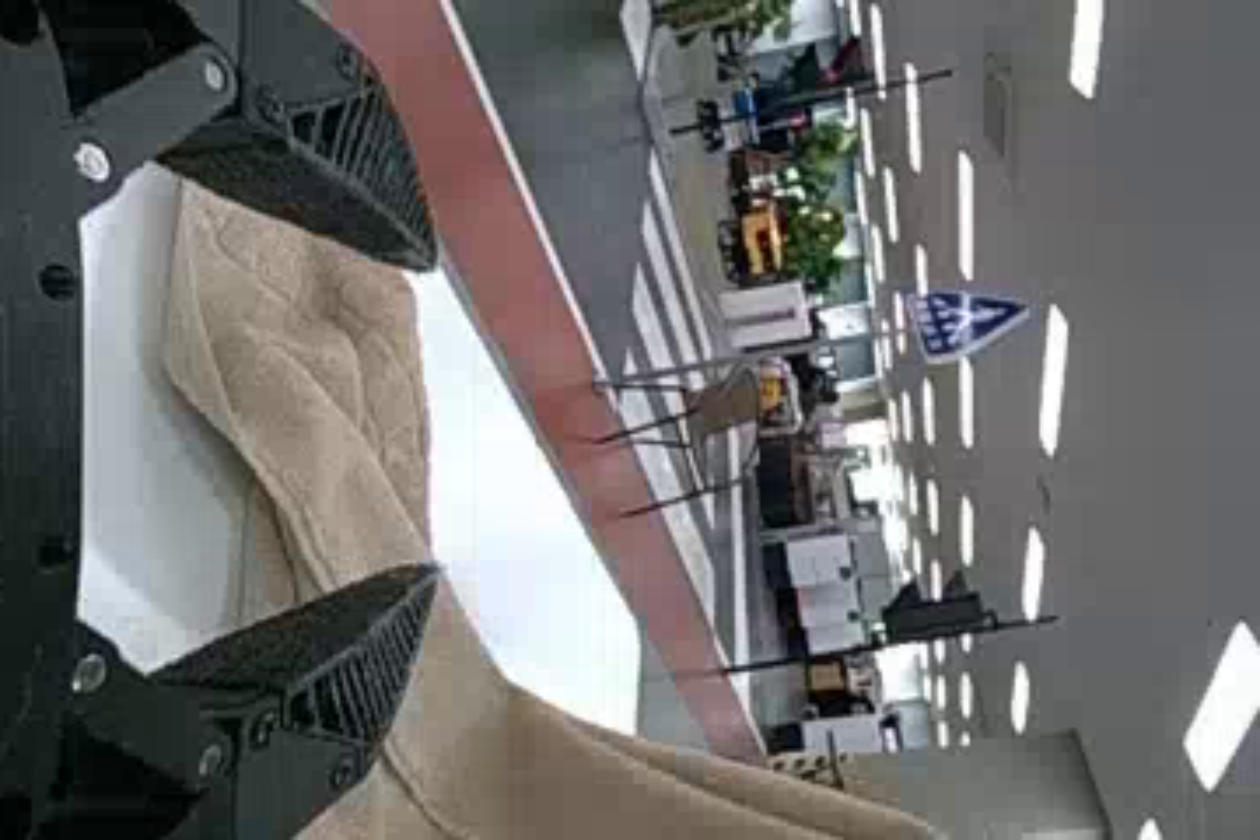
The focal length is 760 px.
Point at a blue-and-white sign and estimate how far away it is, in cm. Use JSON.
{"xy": [960, 320], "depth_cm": 336.5}
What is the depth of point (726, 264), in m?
8.490
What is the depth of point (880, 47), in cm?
858.2
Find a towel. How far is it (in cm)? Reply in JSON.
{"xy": [467, 743], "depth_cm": 45.3}
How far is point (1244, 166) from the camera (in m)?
2.784
